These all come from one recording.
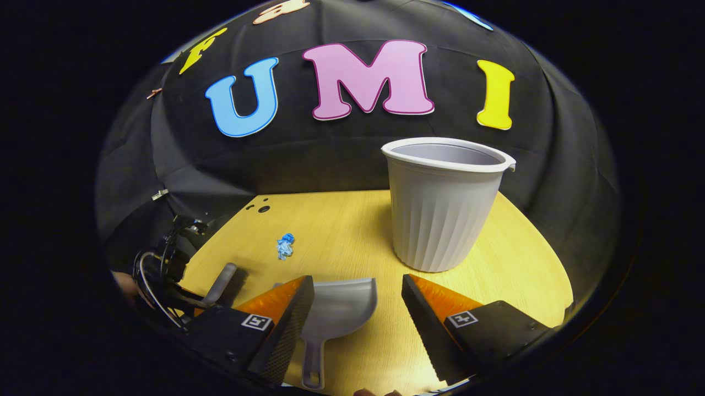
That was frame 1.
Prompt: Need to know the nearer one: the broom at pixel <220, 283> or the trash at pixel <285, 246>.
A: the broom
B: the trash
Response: A: the broom

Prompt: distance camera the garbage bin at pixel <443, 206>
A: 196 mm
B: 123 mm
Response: A: 196 mm

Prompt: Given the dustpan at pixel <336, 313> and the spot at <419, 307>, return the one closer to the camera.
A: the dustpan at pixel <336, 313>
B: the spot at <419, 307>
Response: B: the spot at <419, 307>

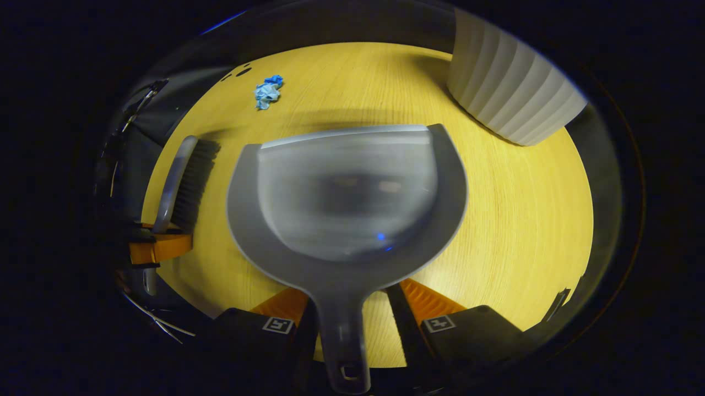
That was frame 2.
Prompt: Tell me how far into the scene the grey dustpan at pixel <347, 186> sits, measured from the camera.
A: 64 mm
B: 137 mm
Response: B: 137 mm

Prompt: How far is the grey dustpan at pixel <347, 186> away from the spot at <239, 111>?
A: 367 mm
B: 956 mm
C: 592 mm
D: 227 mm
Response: D: 227 mm

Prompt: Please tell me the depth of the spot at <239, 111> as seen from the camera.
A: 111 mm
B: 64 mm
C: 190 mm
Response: C: 190 mm

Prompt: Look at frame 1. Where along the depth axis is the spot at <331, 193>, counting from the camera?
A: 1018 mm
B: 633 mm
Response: B: 633 mm

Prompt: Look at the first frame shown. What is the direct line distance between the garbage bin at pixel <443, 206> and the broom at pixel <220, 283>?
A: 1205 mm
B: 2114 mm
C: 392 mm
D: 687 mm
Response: C: 392 mm

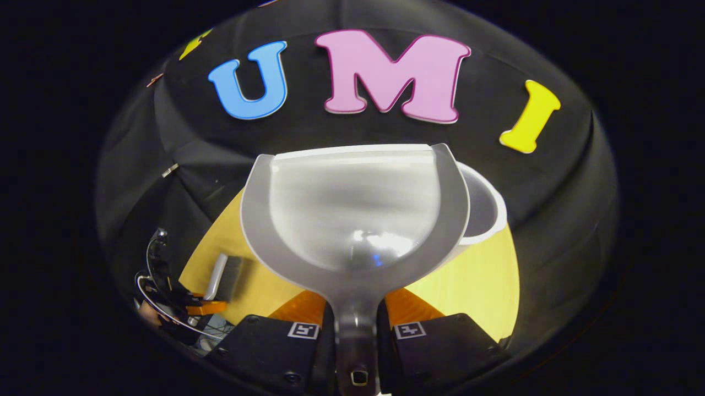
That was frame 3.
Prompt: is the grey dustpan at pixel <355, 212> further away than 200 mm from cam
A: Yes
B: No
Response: B: No

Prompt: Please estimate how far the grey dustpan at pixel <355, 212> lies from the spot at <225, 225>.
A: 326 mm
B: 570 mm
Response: B: 570 mm

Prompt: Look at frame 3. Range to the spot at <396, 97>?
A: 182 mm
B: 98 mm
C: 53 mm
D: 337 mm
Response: D: 337 mm

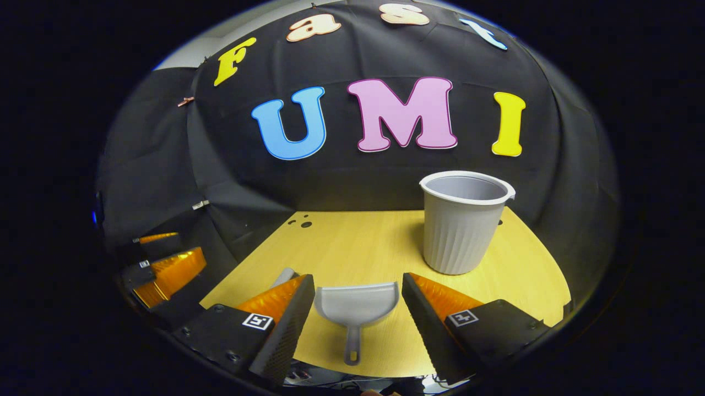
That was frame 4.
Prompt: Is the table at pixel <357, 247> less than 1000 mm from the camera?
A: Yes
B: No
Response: A: Yes

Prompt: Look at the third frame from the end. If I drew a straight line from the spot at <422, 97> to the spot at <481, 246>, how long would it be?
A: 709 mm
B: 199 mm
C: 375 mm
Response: B: 199 mm

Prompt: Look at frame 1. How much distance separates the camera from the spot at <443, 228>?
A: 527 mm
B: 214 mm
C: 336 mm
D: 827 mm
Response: B: 214 mm

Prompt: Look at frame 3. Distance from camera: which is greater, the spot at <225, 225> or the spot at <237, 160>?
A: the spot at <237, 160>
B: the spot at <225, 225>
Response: A: the spot at <237, 160>

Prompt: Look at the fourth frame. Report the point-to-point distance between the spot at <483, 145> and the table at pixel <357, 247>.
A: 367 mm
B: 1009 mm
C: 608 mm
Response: C: 608 mm

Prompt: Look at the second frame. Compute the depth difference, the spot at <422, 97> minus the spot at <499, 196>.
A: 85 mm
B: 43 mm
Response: B: 43 mm

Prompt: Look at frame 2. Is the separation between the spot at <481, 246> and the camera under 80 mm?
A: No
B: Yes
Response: A: No

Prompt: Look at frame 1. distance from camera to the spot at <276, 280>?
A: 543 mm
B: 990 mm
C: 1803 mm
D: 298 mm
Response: D: 298 mm

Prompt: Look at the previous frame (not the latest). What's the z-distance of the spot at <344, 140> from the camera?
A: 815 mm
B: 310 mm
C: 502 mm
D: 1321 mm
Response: C: 502 mm

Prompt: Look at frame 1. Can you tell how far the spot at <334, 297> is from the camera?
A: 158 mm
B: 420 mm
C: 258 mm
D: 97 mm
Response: C: 258 mm

